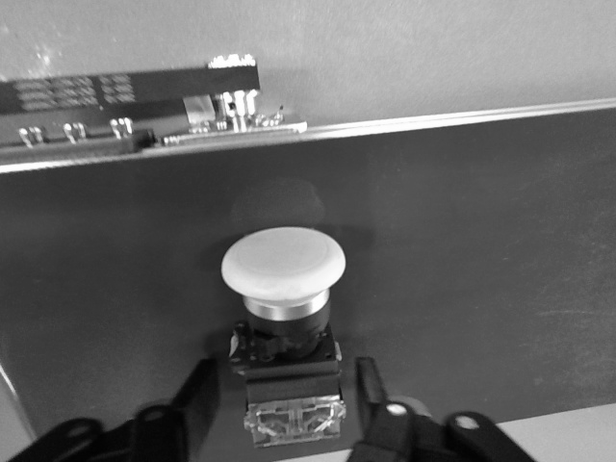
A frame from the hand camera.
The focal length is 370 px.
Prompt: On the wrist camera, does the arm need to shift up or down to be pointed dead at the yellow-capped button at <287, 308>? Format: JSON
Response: {"value": "up"}

